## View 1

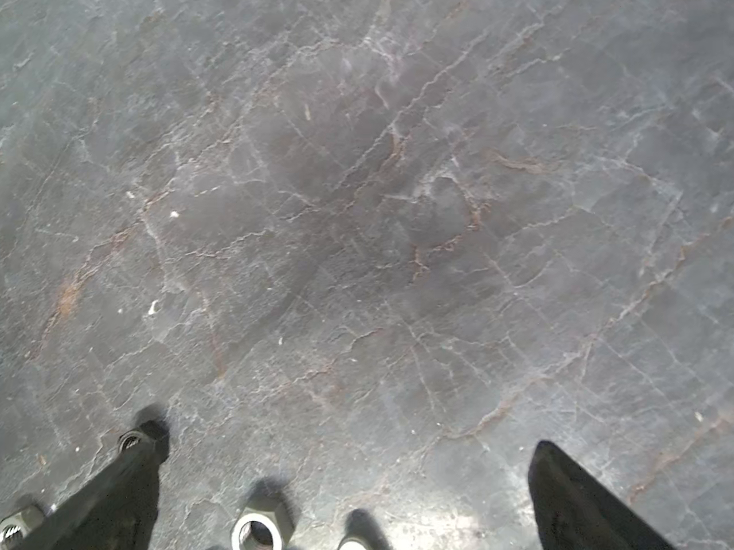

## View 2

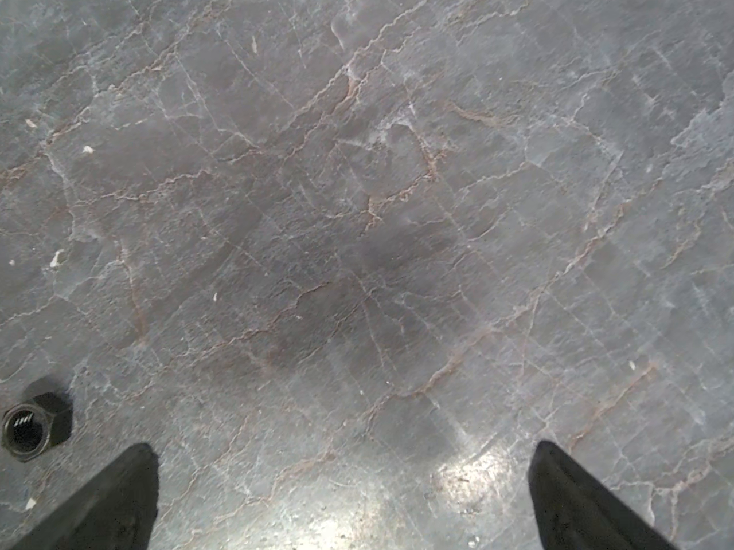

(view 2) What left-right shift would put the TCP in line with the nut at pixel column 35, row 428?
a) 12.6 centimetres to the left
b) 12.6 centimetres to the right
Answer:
a
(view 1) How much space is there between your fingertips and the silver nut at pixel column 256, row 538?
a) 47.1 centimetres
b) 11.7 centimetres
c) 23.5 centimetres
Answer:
b
